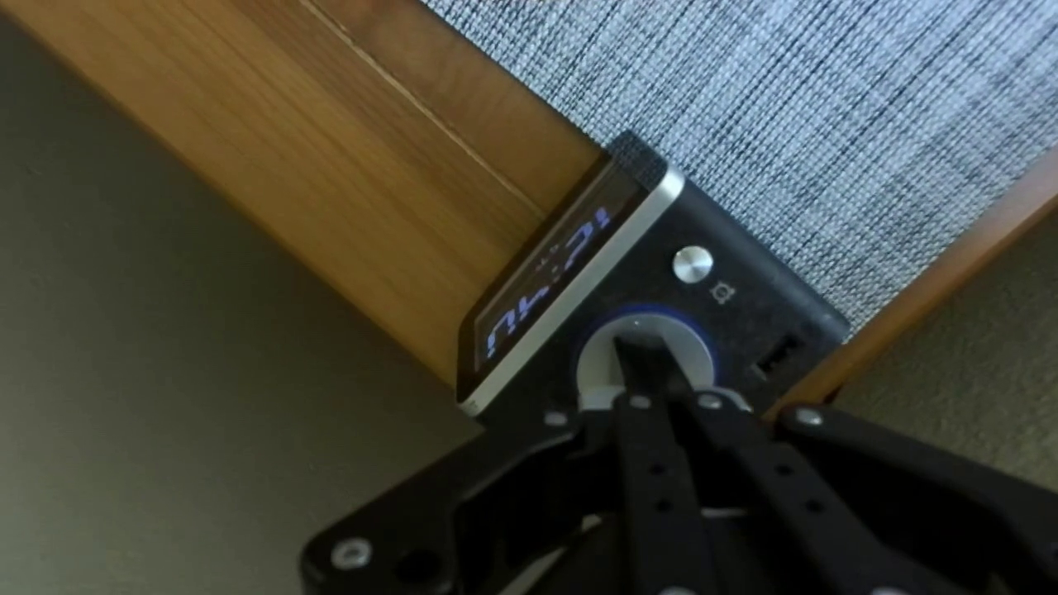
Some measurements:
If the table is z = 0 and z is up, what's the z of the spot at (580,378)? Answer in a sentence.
Its height is 6.9 cm.
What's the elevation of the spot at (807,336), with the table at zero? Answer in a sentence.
Its height is 6.5 cm.
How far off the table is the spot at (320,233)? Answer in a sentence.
It's 0.0 cm up.
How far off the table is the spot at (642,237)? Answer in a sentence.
Its height is 6.6 cm.
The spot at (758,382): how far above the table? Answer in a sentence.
Its height is 6.6 cm.
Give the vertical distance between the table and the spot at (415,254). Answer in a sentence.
Its height is 0.0 cm.
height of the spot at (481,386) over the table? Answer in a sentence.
It's 6.4 cm up.
